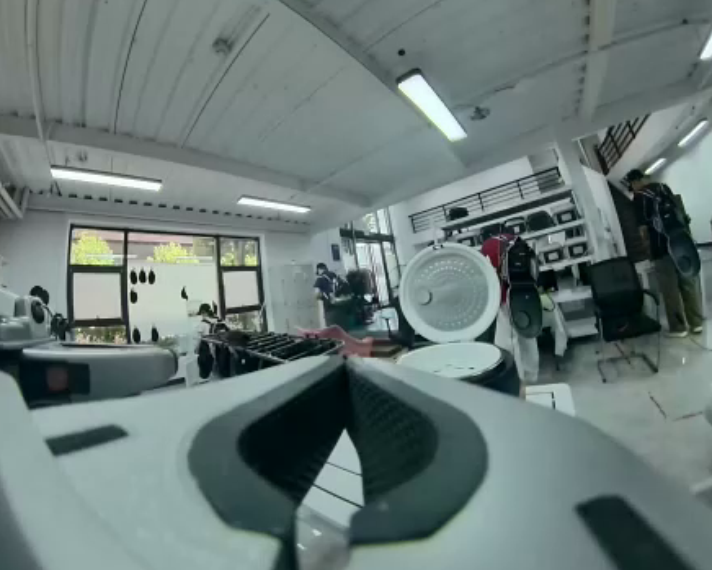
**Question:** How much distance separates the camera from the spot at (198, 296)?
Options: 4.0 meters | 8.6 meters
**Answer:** 4.0 meters

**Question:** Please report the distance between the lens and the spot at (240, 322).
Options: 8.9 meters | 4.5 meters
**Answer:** 4.5 meters

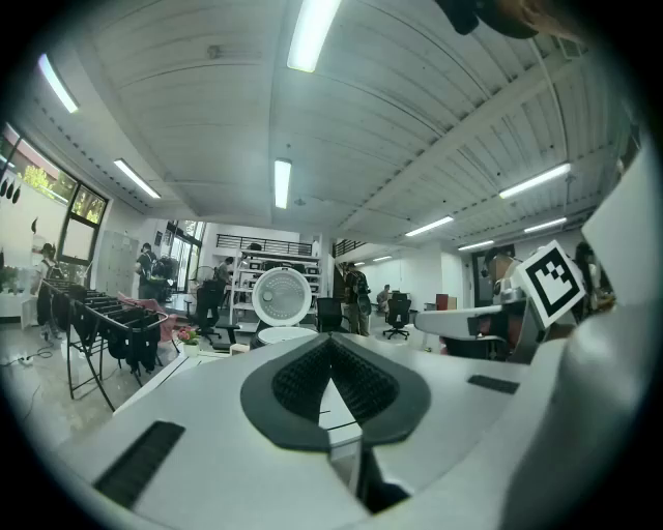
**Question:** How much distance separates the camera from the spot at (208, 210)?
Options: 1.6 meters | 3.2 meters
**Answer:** 3.2 meters

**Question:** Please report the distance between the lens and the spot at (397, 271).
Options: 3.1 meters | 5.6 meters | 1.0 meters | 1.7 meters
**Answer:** 5.6 meters

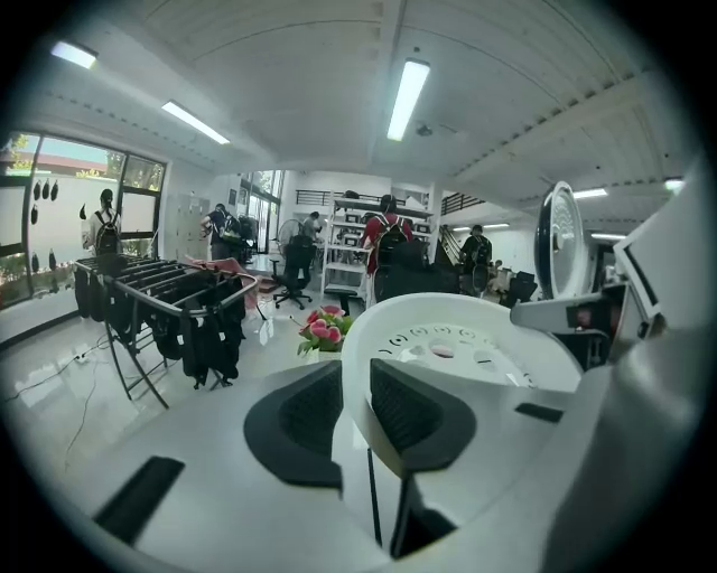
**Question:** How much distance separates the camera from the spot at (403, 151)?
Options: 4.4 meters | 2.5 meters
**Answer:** 2.5 meters

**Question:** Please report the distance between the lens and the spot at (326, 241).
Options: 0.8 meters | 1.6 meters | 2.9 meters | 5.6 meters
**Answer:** 2.9 meters

